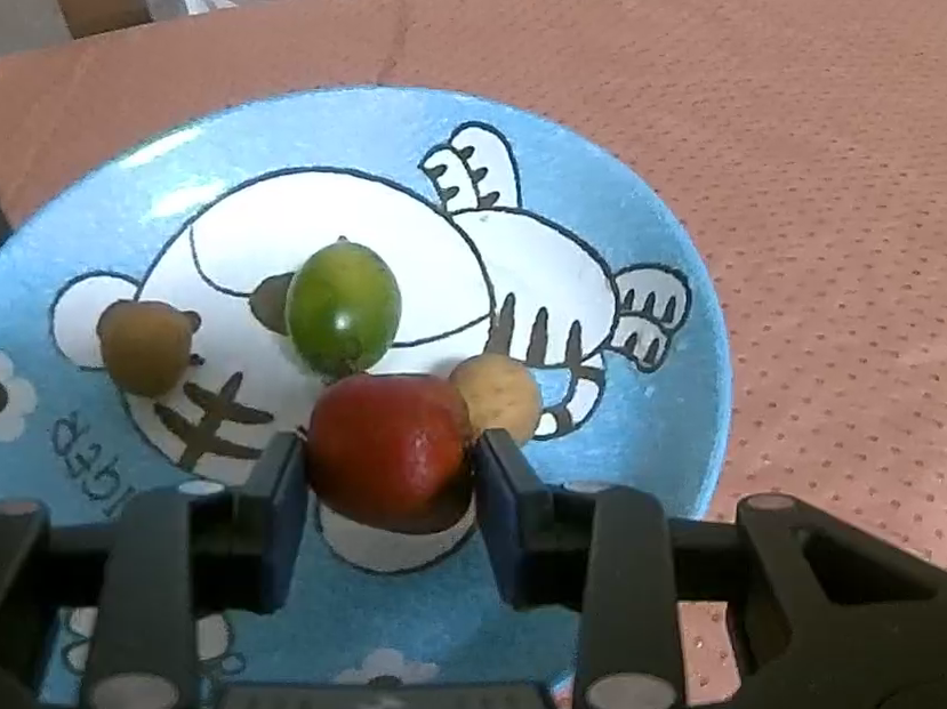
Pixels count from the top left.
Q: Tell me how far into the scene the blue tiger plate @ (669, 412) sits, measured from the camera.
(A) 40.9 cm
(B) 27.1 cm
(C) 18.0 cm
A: C
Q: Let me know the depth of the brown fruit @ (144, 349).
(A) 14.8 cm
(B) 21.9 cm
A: B
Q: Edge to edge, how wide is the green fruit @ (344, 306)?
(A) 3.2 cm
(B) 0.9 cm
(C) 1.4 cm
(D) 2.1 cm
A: A
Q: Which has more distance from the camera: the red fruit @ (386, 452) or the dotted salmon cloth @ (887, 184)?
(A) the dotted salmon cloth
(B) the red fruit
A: A
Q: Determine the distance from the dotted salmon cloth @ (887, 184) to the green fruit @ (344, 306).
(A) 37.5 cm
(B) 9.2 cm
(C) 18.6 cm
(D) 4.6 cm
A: C
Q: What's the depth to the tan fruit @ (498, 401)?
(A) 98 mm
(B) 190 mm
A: B
